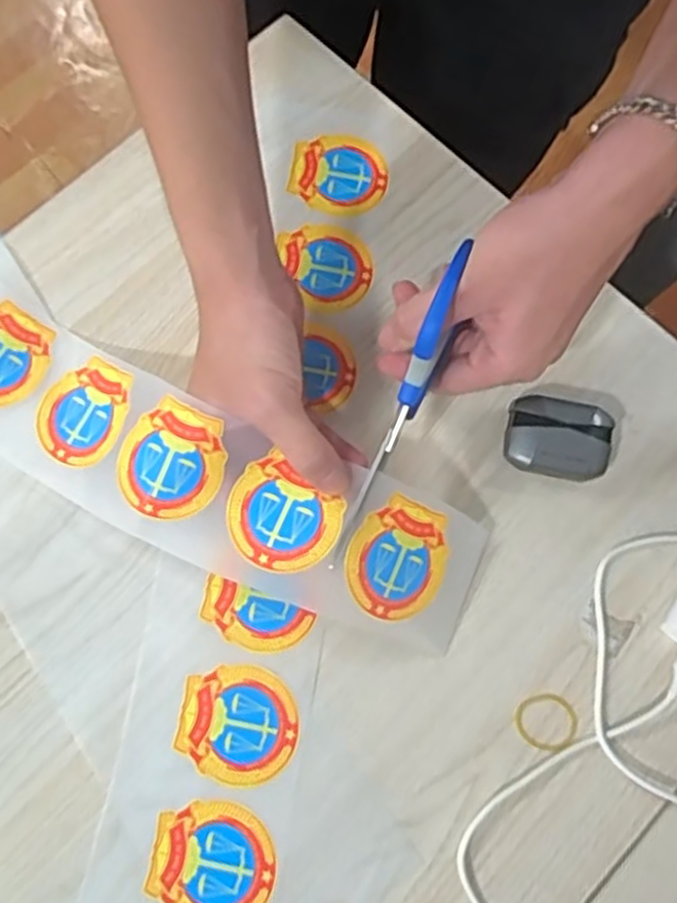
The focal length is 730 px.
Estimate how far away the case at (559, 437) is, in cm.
43.7
